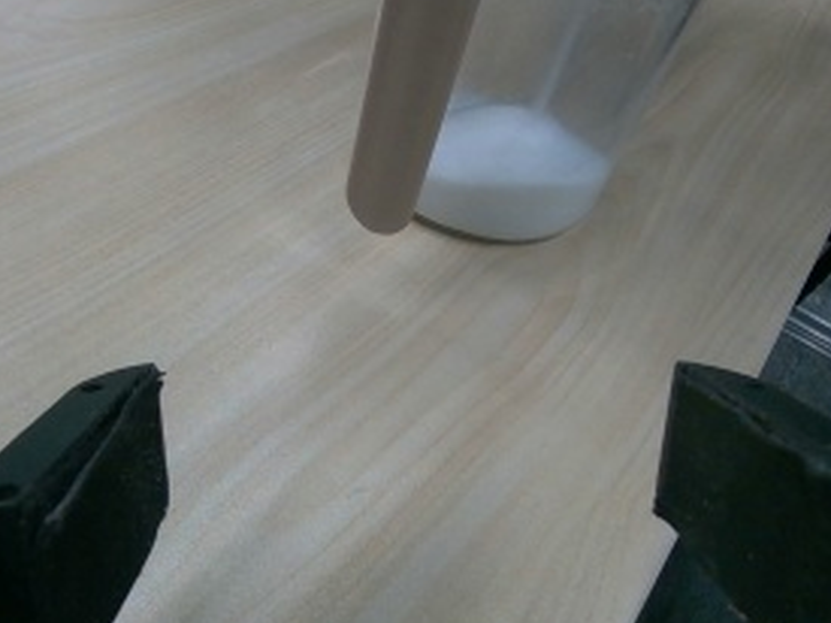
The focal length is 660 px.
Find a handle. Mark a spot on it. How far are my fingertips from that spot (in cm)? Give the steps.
Where the fingertips would meet: at (418, 394), depth: about 11.4 cm
Handle: at (382, 185), depth: about 14.6 cm
Forward = object depth - fingertip depth = 14.6 - 11.4 = 3.2 cm
Right of the fingertips: about -0.5 cm
Down from the fingertips: about -4.4 cm
Straight-line distance = sqrt(forward^2 + right^2 + down^2) = sqrt(3.2^2 + (-0.5)^2 + (-4.4)^2) = 5.5 cm
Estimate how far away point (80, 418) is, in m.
0.08
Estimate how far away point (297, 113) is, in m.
0.22
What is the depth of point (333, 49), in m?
0.25
